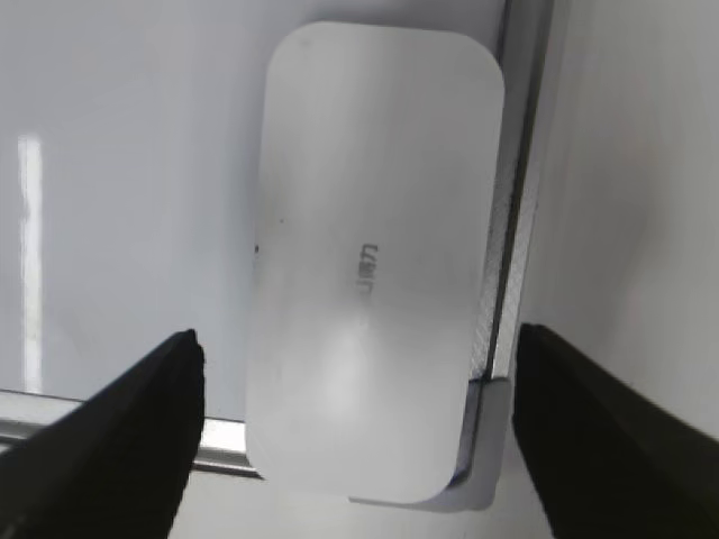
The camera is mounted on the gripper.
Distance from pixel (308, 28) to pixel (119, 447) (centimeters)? 11.1
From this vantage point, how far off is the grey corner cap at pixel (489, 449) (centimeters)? 18.1
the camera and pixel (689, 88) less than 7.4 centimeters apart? No.
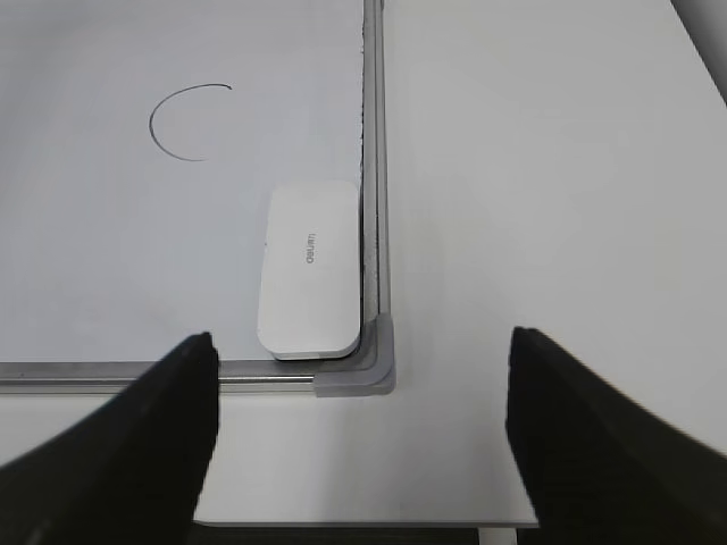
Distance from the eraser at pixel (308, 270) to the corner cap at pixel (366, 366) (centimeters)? 7.1
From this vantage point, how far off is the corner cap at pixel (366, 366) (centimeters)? 33.4
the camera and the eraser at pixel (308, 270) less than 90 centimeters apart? Yes.
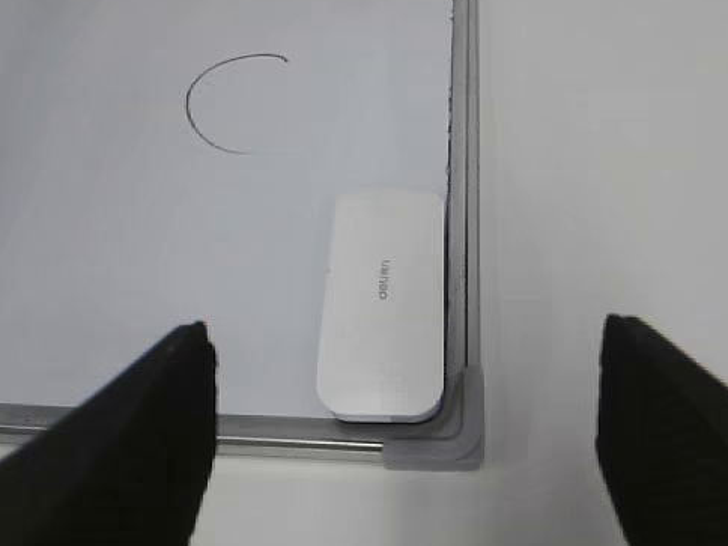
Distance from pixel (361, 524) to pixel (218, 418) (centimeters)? 8.7
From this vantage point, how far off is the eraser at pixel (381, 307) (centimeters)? 37.6
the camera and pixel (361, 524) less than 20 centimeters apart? No.
